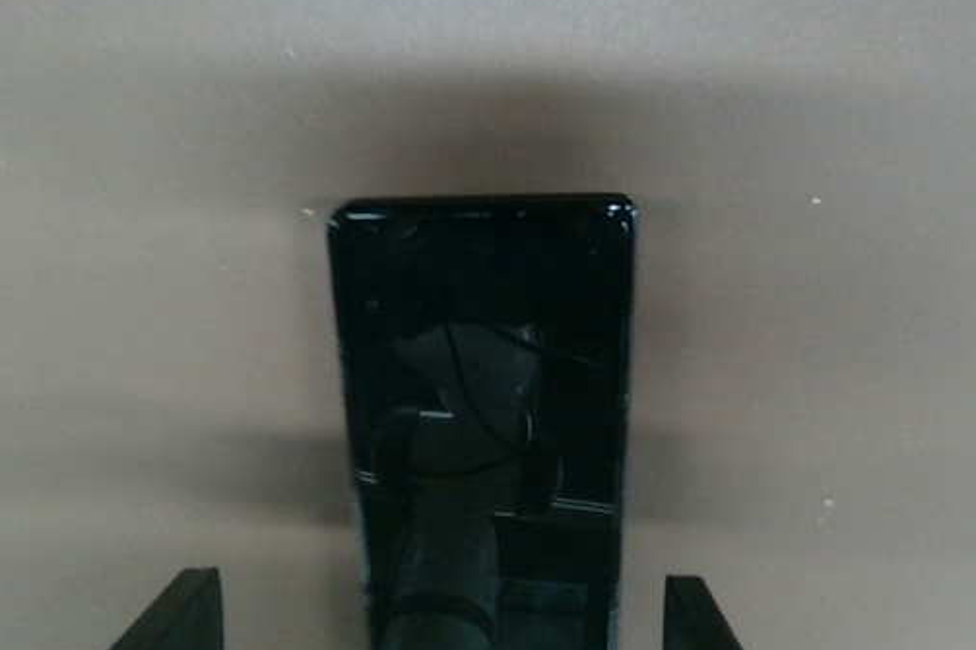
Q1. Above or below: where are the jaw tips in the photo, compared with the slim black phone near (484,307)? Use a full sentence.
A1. The jaw tips appear below the slim black phone near (484,307) in the photo.

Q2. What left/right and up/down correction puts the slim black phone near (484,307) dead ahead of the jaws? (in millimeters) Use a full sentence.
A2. The in-plane displacement between the gripper axis and the slim black phone amounts to 7 mm to the right and 61 mm up.

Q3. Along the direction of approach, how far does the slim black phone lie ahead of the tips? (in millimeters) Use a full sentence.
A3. The forward distance from the fingertips along the tool axis to the slim black phone is 18 mm.

